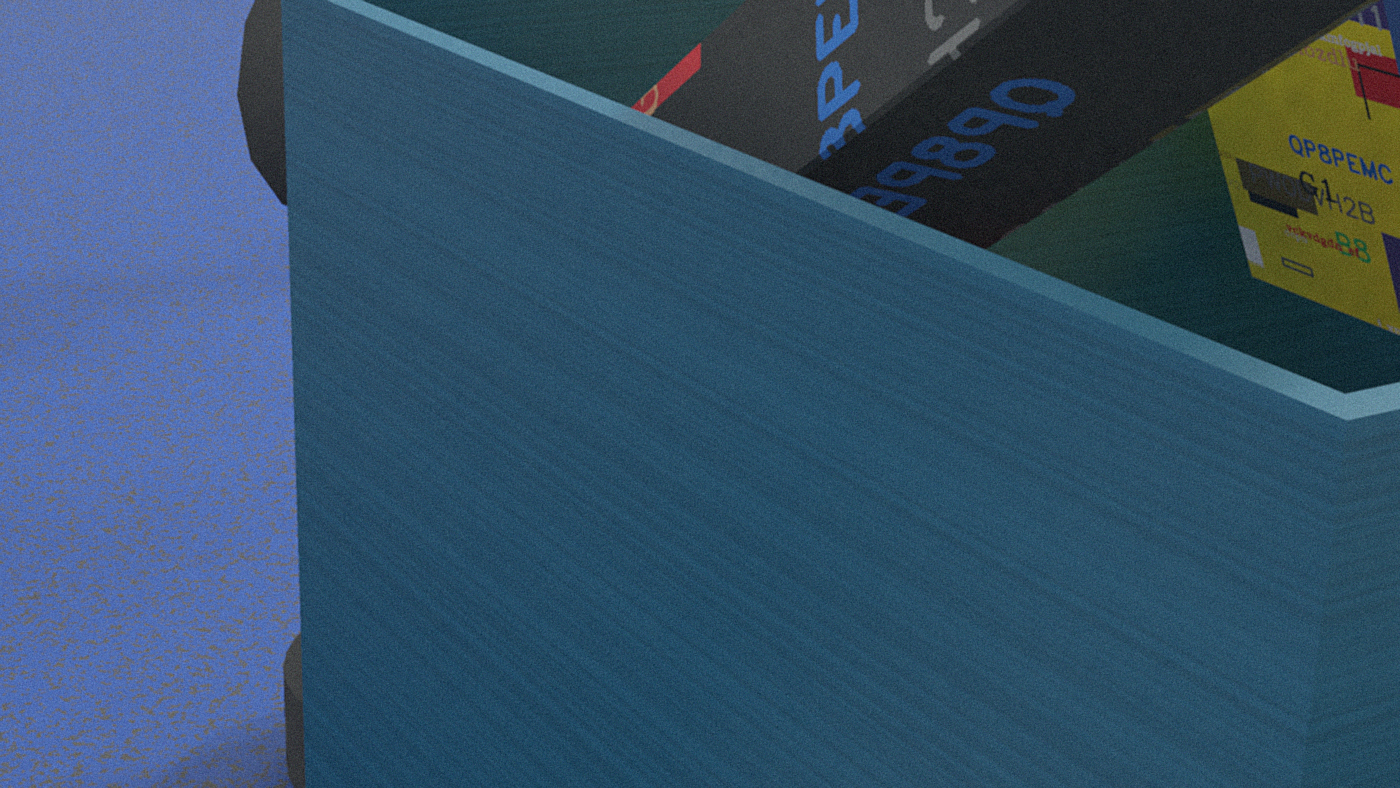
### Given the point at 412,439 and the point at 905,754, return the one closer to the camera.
Going with the point at 905,754.

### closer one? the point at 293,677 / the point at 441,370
That would be the point at 441,370.

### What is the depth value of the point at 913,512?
Close to 28.1cm.

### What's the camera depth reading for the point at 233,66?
Estimated at 141.4cm.

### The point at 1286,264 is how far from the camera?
Depth: 53.1cm.

